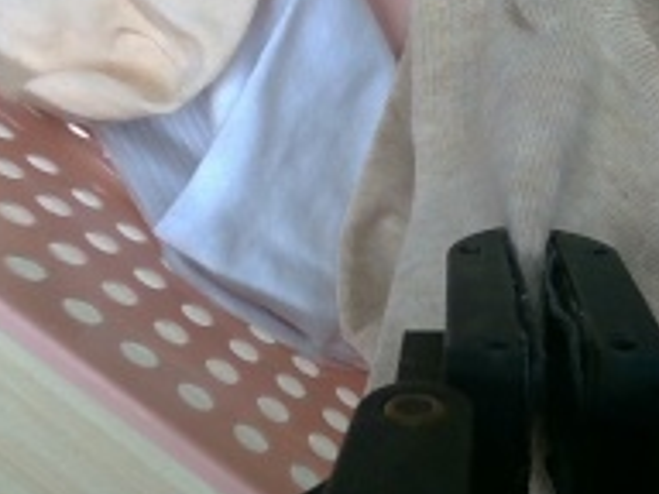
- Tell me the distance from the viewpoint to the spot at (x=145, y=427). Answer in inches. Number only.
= 6.2
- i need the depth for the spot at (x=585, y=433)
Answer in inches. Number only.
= 3.0
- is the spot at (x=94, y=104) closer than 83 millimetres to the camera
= No.
